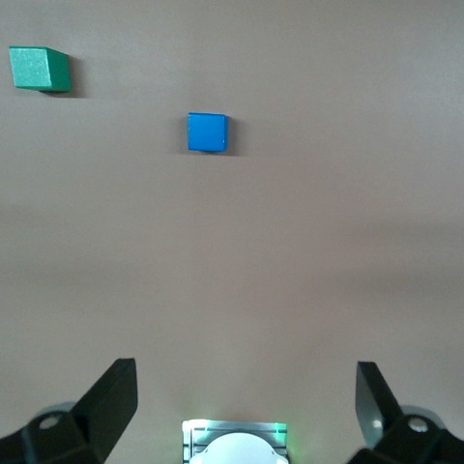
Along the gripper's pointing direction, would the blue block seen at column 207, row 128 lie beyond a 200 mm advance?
yes
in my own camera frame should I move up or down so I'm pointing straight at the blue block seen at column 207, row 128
Go up to aim at the blue block seen at column 207, row 128.
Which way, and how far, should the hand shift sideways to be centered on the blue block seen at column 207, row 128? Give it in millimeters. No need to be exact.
I'd say 76 mm left.
